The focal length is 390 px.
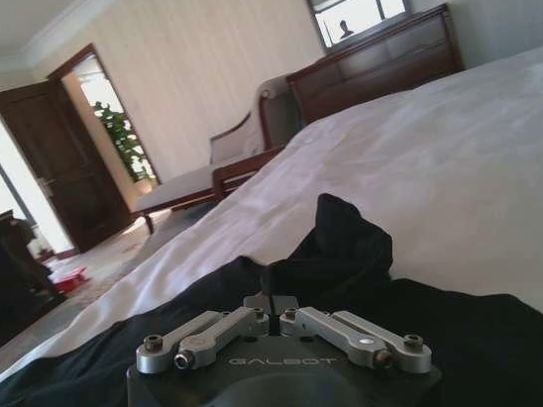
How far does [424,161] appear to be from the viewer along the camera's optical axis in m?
0.569

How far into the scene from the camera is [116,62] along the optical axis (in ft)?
13.683

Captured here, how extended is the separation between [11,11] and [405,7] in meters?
3.517

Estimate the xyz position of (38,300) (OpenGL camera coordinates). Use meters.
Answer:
(-1.871, -0.780, -2.977)

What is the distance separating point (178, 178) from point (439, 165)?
382.6 cm

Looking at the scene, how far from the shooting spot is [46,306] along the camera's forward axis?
114.52 inches

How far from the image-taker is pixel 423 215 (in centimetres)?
41.2

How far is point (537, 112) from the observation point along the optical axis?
0.561 meters

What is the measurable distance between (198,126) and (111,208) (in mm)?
1825

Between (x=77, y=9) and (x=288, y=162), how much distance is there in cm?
414.0

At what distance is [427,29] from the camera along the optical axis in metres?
2.577

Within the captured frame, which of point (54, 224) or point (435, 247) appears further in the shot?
point (54, 224)

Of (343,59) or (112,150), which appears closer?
(343,59)

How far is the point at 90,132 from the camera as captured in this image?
16.084 feet

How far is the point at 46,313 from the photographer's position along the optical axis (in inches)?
113.27

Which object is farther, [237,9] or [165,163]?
[165,163]

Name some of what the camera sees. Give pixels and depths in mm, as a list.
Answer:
- small peak [339,246]: 332 mm

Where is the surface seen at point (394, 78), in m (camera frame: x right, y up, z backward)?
(0.854, 0.867, -2.762)
